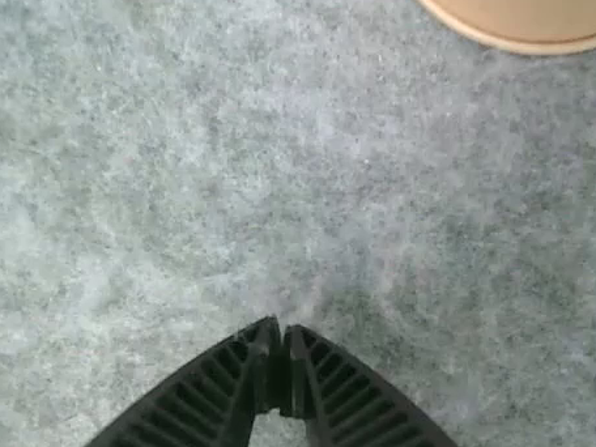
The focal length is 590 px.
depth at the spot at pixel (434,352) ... 13.3 cm
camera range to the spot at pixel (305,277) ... 13.7 cm
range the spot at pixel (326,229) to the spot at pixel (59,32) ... 8.0 cm
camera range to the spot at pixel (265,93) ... 14.3 cm
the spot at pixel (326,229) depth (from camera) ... 13.8 cm
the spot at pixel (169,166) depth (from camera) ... 14.2 cm
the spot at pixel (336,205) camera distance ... 13.9 cm
